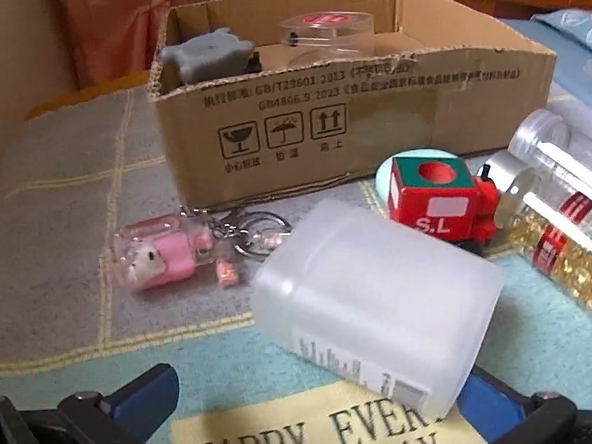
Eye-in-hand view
> What gripper opening do I need for the frosted white container at (368, 297) in cm?
about 8.1 cm
> Between the frosted white container at (368, 297) and the cardboard box at (451, 80), which is nearer the lens?
the frosted white container
> Distance from the cardboard box at (451, 80) to the frosted white container at (368, 297) in cm?
about 15.2 cm
